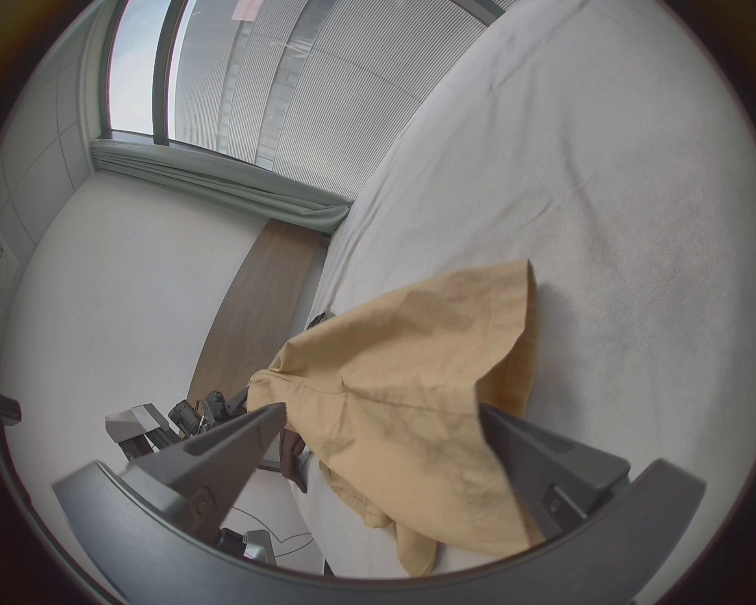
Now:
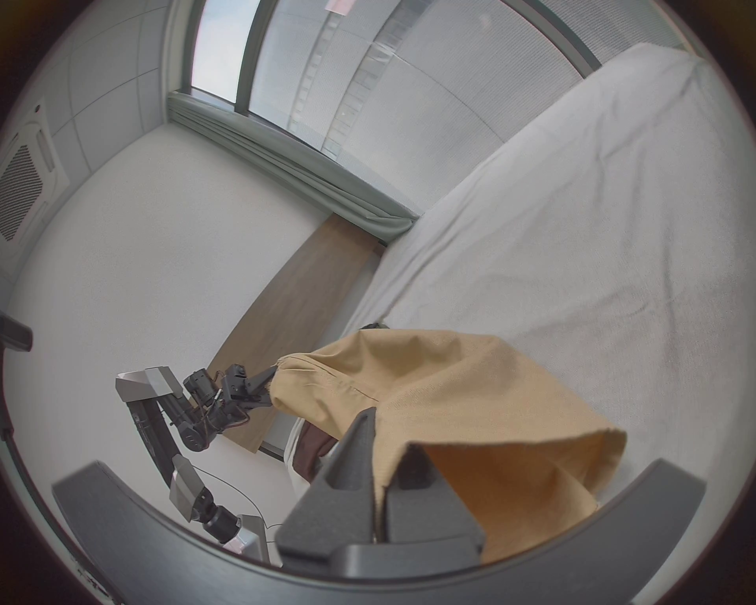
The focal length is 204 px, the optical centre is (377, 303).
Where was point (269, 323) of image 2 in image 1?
[232, 342]
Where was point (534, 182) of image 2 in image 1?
[436, 132]
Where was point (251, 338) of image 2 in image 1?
[218, 362]
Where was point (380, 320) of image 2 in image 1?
[328, 309]
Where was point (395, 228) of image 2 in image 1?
[333, 217]
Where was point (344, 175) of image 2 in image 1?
[271, 178]
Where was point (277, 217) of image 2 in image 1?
[217, 236]
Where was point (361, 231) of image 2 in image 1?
[302, 229]
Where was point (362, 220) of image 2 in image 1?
[299, 218]
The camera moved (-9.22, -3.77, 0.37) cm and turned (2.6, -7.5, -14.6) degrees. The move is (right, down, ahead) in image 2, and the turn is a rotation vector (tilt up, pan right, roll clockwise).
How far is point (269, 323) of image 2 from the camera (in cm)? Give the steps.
Same point in image 1: (232, 342)
Lens distortion: too large to triangulate
Estimated depth ~ 96.0 cm
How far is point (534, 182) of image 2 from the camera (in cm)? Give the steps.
Same point in image 1: (436, 132)
Lens distortion: too large to triangulate
Estimated depth ~ 36.2 cm
